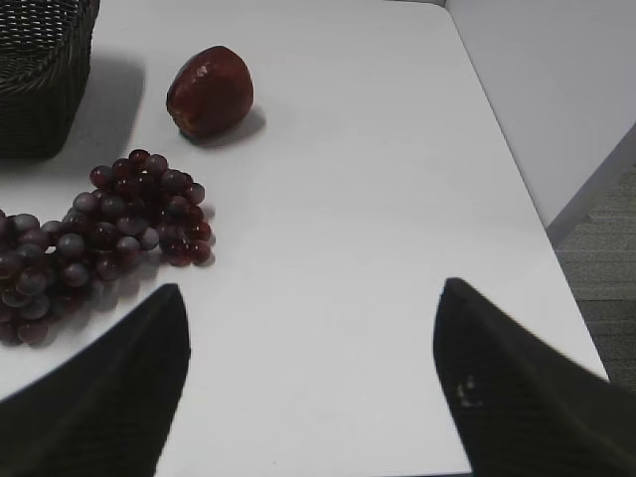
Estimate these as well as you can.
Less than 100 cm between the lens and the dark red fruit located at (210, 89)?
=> yes
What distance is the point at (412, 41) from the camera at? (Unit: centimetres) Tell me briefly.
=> Around 65.4 cm.
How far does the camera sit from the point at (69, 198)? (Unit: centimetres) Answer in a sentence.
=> That's 42.9 cm.
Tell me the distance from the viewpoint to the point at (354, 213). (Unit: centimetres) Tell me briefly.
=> Roughly 44.9 cm from the viewpoint.
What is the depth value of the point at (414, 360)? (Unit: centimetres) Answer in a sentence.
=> I'd say 36.4 cm.
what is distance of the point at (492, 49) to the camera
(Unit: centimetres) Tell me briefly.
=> Somewhere near 58.8 cm.
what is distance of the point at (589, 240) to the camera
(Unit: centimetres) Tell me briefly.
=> Looks like 150.4 cm.
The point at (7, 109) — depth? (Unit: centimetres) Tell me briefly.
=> Approximately 38.4 cm.
